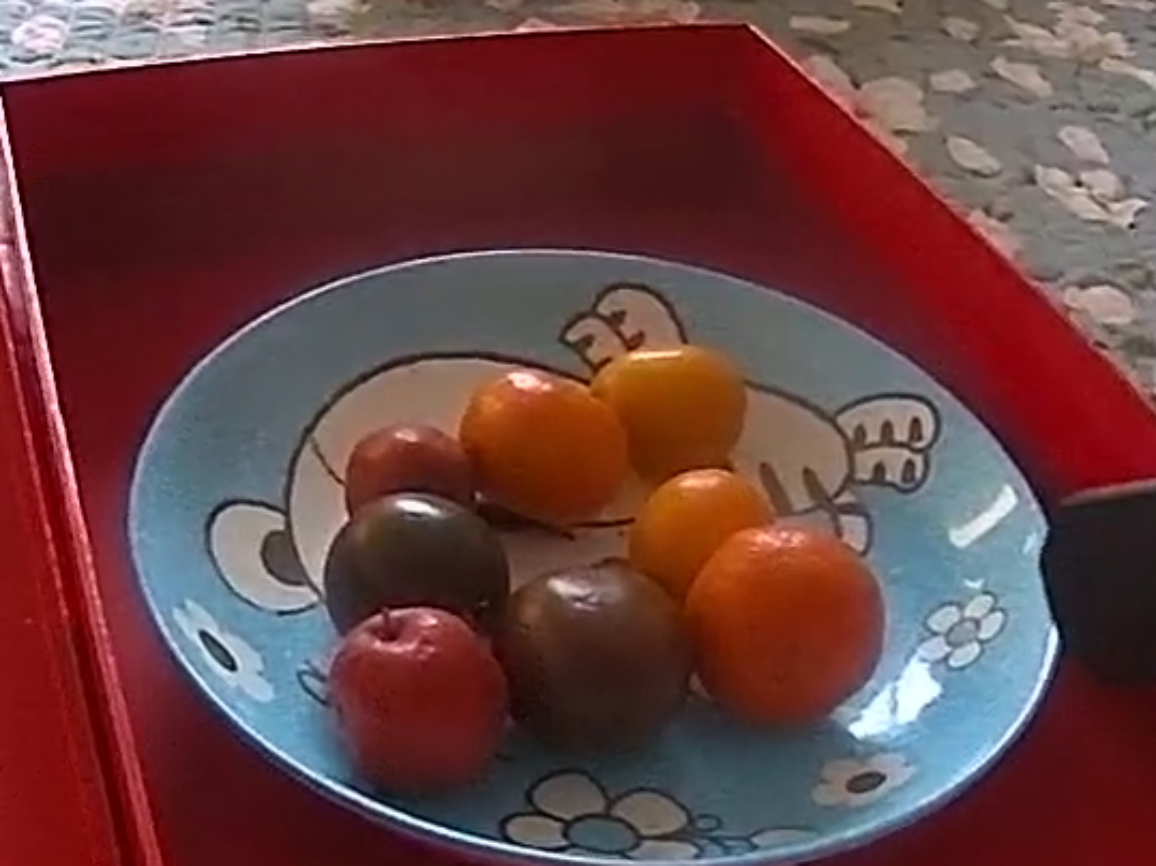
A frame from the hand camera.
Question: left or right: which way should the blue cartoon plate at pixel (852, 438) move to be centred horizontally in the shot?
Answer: left

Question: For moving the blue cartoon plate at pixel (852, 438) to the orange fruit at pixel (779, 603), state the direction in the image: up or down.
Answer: down

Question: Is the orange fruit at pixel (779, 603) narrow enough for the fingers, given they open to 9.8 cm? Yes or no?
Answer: yes

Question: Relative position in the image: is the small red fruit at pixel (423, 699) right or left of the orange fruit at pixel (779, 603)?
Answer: left

